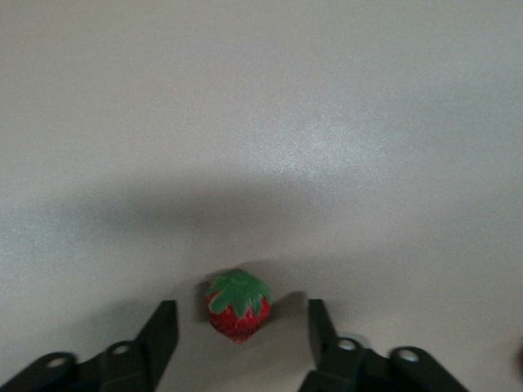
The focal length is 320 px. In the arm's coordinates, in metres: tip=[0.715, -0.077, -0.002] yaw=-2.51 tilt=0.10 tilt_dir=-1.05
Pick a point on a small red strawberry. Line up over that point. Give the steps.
Small red strawberry: at (239, 297)
Where the gripper would land: (242, 312)
Gap right in the image: about -0.001 m
Gap up in the image: about 0.013 m
Image right, in the arm's axes = (cos(yaw), sin(yaw)) = (cos(-2.51), sin(-2.51)) = (-0.807, -0.590)
Image up, in the arm's axes = (-sin(yaw), cos(yaw)) = (0.590, -0.807)
Move = gap right * image right + gap up * image up = -0.001 * (-0.807, -0.590) + 0.013 * (0.590, -0.807) = (0.008, -0.010) m
Goal = tip + move = (0.715, -0.077) + (0.008, -0.010) = (0.723, -0.087) m
Distance to move = sqrt(0.008^2 + (-0.010)^2) = 0.013 m
Lined up before moving (within 0.02 m)? 0.013 < 0.02, so yes
